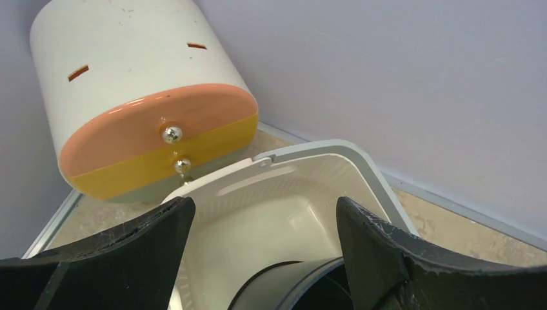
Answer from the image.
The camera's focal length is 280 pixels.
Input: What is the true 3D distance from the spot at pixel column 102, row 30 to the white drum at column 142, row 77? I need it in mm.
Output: 75
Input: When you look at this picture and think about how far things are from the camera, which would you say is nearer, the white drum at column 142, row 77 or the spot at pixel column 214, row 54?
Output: white drum at column 142, row 77
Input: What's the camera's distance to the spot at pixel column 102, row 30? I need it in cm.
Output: 27.0
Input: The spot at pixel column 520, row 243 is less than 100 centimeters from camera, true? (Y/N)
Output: Y
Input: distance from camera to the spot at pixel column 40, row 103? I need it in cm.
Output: 35.8
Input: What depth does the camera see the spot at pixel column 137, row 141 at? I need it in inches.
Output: 11.0
